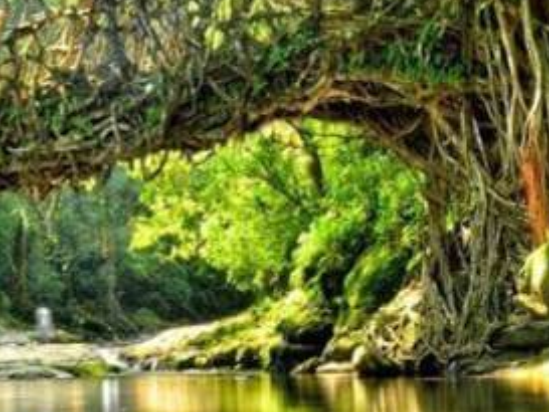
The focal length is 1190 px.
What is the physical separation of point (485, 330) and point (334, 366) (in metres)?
3.31

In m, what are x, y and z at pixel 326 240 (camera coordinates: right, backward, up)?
(0.69, -16.31, -0.46)

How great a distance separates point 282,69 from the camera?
27.4 feet

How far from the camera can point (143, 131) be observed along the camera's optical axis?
829 cm

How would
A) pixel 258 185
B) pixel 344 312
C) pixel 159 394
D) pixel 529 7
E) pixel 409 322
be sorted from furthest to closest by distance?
pixel 258 185
pixel 344 312
pixel 409 322
pixel 159 394
pixel 529 7

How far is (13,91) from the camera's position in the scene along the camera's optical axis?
326 inches

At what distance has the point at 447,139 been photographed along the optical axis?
937 cm

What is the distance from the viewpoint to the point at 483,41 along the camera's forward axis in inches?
330

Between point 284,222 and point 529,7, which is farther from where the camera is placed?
point 284,222

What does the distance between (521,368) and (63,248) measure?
2734cm

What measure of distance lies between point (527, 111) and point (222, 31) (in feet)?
7.09

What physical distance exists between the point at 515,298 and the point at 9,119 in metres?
4.41

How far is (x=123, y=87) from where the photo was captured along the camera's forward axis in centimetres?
834

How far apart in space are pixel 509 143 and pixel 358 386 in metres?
2.29

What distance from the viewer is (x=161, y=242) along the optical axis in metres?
26.3

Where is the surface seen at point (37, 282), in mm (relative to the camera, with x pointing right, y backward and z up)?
(-7031, -34848, -2282)

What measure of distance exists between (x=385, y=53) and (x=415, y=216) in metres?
6.21

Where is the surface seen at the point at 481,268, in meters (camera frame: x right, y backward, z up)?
(1.61, -9.66, -0.48)

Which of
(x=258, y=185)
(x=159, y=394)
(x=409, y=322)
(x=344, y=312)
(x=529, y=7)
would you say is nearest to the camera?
(x=529, y=7)

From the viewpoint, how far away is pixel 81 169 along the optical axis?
844cm

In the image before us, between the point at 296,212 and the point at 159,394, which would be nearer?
the point at 159,394

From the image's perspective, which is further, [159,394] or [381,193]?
[381,193]

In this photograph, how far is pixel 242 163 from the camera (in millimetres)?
18049
